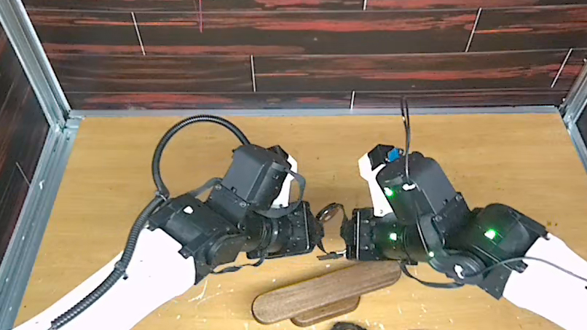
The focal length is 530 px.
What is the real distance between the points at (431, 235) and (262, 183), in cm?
18.9
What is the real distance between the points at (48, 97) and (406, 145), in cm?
87.3
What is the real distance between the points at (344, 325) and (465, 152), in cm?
48.6
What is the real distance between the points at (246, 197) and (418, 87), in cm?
73.8
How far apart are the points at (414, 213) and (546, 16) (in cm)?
71.1
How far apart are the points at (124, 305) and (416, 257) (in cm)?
31.6
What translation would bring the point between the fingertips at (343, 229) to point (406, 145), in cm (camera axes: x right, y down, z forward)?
6.9, -11.6, -9.2
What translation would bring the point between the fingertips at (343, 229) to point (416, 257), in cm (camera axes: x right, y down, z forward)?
6.5, 1.2, -16.2
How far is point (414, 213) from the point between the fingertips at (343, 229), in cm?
20.7
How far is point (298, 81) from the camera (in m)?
1.18
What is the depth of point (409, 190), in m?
0.55
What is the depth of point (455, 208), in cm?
56.5
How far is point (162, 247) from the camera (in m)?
0.52
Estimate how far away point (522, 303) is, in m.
0.51
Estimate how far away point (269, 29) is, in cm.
106.0
